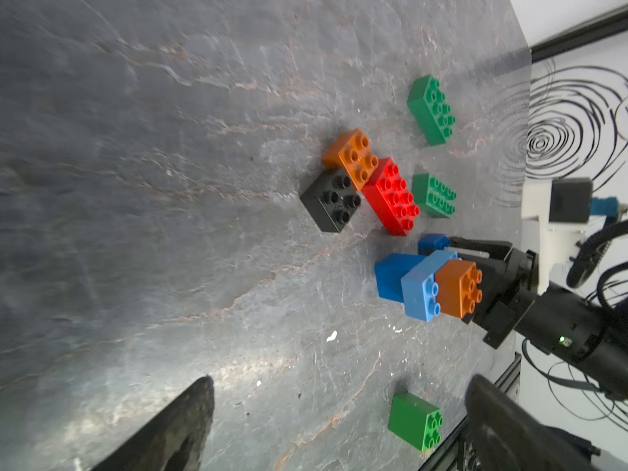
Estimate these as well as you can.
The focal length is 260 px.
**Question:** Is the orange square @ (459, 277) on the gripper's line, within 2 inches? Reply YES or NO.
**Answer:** NO

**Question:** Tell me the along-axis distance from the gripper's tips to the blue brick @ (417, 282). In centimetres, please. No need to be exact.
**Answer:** Around 10 centimetres forward.

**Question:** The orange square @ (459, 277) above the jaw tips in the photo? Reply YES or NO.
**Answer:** YES.

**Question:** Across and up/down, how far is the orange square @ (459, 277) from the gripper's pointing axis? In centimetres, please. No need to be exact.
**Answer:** It's 9 centimetres right and 2 centimetres down in the gripper's frame.

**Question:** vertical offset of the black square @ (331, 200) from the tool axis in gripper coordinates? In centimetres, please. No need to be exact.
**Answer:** The TCP, moving up or down in the tool frame to center on the black square @ (331, 200), needs to go 3 centimetres up.

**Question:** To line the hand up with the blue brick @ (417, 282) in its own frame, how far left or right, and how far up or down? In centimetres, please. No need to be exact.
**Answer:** The alignment correction needed for the blue brick @ (417, 282) in gripper coordinates is 6 centimetres right and 3 centimetres down.

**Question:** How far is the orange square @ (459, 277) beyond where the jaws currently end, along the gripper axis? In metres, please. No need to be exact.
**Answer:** 0.10 metres.

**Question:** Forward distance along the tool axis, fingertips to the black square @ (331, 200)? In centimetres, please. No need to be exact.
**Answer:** 11 centimetres in the pointing direction.

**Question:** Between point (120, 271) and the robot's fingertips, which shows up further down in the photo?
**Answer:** In the photo, the robot's fingertips appear further down.

